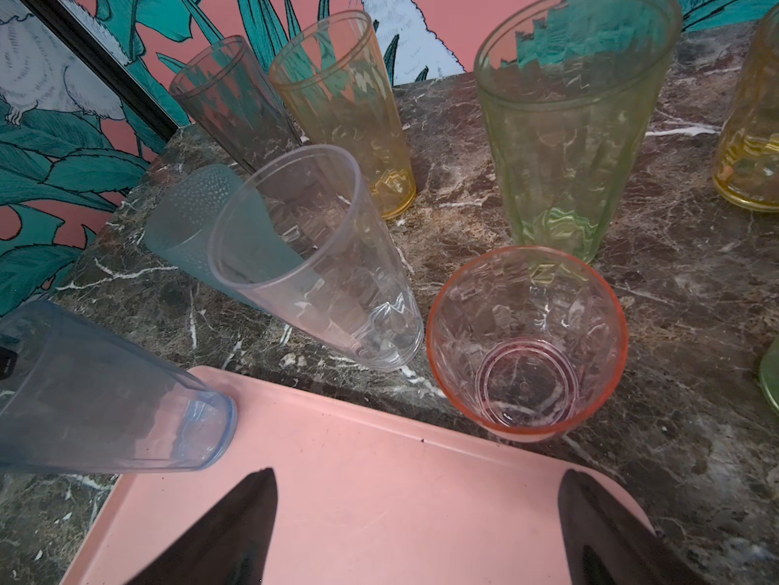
Pushed sideways the short way to the frame's border, which border does the short pink tumbler at [556, 374] hit, right or left? -> right
If a grasp were aimed at the exact centre of this view, on which side of the gripper would the tall bluish translucent tumbler at [95, 407] be, left or right? -> left
In a mirror-image copy of this picture, where would the short pink tumbler at [556, 374] be relative to the tall bluish translucent tumbler at [95, 407]: left or right? -> left
